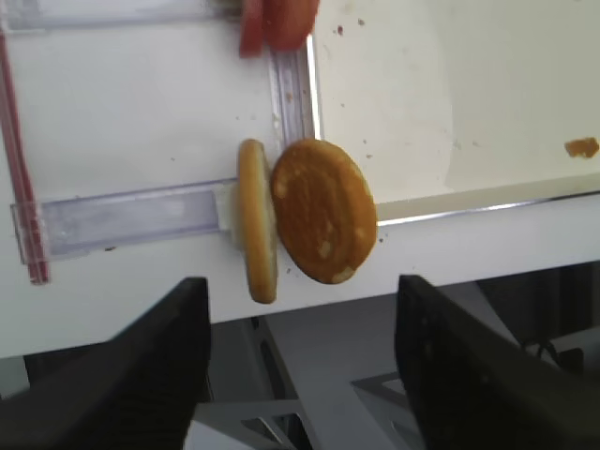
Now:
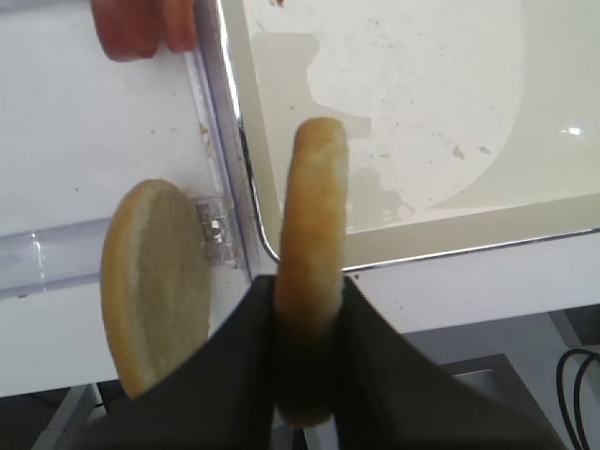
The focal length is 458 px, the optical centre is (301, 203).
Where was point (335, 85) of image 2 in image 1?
[373, 91]
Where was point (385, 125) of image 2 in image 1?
[407, 122]
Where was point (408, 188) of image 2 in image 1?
[421, 172]
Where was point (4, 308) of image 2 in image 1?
[90, 260]
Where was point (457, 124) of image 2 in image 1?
[456, 125]
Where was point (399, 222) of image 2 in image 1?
[414, 198]
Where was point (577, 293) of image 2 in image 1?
[540, 262]
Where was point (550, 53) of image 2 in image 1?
[516, 80]
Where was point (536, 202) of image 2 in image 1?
[509, 187]
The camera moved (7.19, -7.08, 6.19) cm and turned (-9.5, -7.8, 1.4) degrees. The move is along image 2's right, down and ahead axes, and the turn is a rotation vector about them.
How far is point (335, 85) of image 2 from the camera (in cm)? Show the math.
Same point in image 1: (373, 91)
Lens distortion: small
Corrected for the turn = (373, 91) rotated by (9.5, 7.8, -1.4) degrees = (441, -2)
Parallax in x = 441 - 335 = 106 px
Pixels from centre = 441 - 301 = 140 px
Depth = (focal length · move right - pixels from centre · move ahead) / parallax = (458 · 7.19 - 140 · 6.19) / 106 = (3293.02 - 866.6) / 106 = 2426.42 / 106 = 22.9 cm
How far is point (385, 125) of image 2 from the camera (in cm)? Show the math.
Same point in image 1: (407, 122)
Lens distortion: small
Corrected for the turn = (407, 122) rotated by (9.5, 7.8, -1.4) degrees = (479, 31)
Parallax in x = 479 - 385 = 94 px
Pixels from centre = 479 - 301 = 178 px
Depth = (focal length · move right - pixels from centre · move ahead) / parallax = (458 · 7.19 - 178 · 6.19) / 94 = (3293.02 - 1101.82) / 94 = 2191.2 / 94 = 23.3 cm
